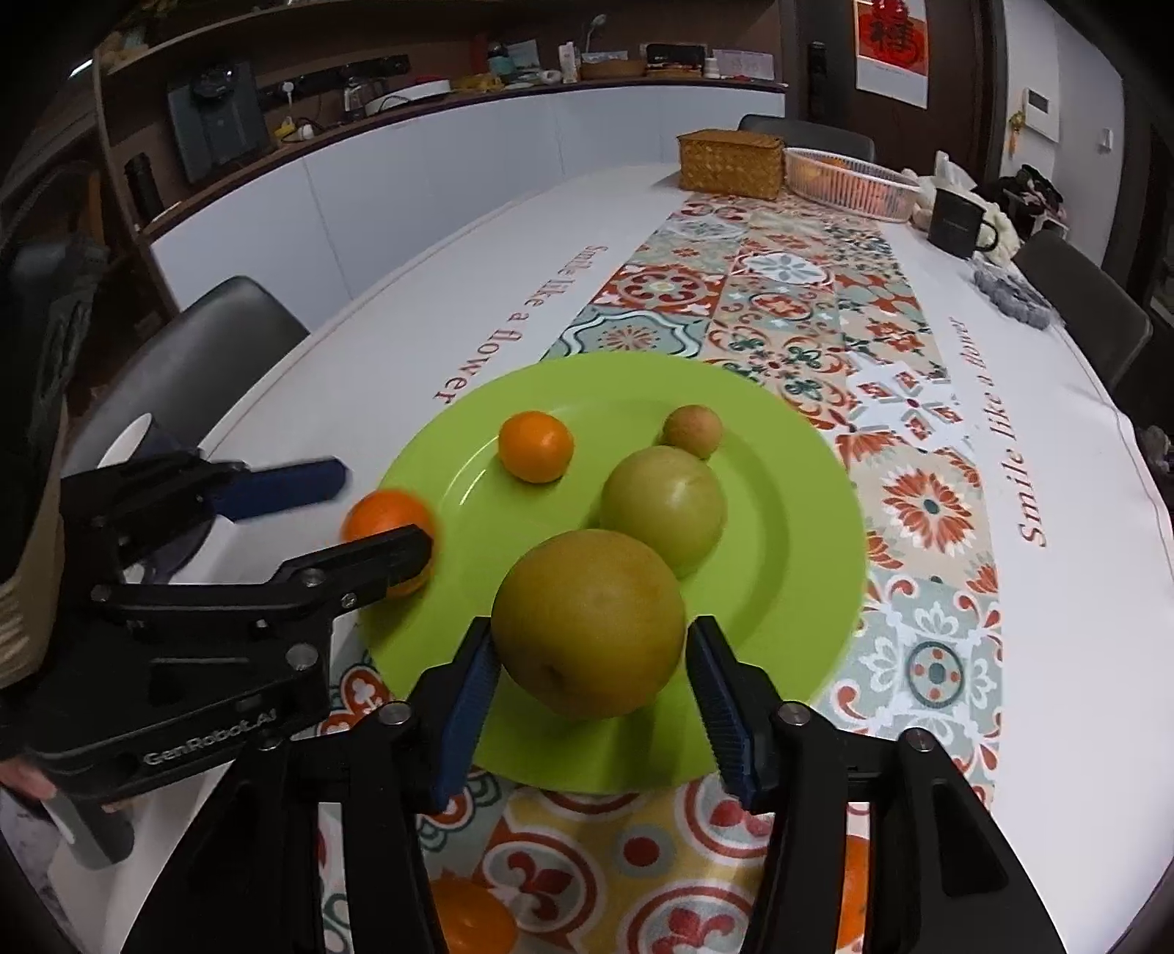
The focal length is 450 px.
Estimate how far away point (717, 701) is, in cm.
8.8
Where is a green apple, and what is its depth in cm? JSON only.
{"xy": [664, 509], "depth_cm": 15.3}
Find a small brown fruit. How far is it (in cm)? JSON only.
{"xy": [692, 430], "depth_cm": 19.9}
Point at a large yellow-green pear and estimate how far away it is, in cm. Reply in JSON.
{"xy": [587, 624], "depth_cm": 8.7}
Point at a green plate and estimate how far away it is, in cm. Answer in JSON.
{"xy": [799, 470], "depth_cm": 18.8}
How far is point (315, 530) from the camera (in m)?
0.22
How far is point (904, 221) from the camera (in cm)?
50.8
